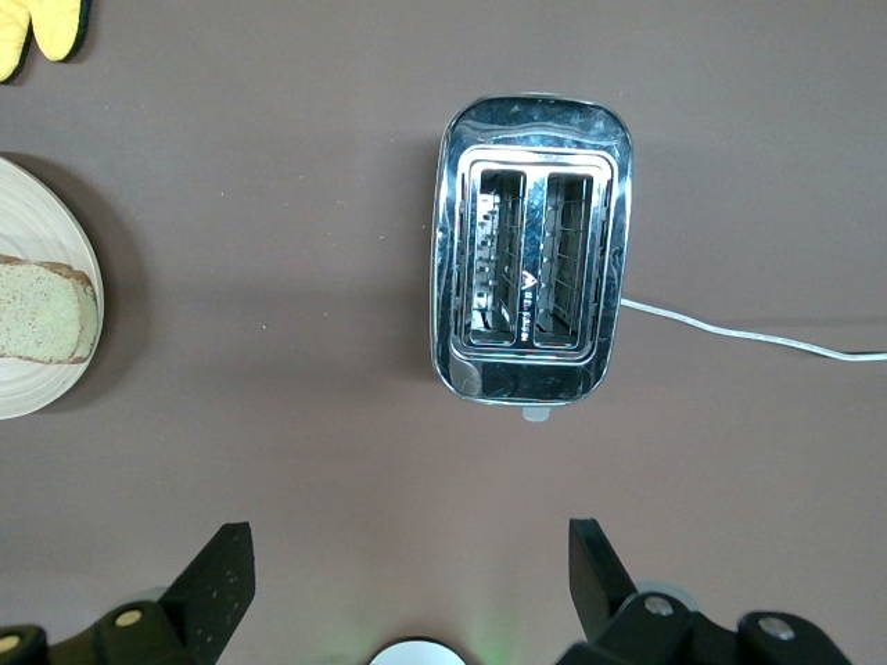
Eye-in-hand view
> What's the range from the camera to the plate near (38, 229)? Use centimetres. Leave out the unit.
58.0
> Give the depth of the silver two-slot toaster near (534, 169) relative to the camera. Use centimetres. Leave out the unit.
41.3
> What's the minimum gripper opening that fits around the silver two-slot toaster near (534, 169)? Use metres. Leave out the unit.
0.156
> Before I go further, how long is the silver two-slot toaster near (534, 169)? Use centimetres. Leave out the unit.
24.7
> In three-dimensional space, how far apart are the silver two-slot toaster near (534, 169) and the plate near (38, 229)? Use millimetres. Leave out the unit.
541
